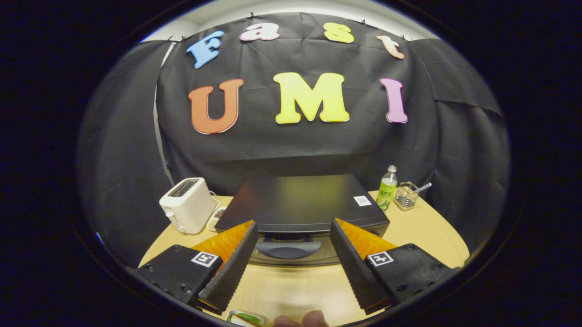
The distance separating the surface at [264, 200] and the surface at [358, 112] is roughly 24.4 inches.
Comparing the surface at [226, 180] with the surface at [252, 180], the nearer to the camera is the surface at [252, 180].
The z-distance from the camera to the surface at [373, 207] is 9.8 inches.
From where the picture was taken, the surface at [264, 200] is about 11.6 inches away.
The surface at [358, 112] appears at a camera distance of 24.4 inches.
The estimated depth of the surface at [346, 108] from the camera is 24.2 inches.
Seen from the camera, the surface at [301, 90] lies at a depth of 23.2 inches.
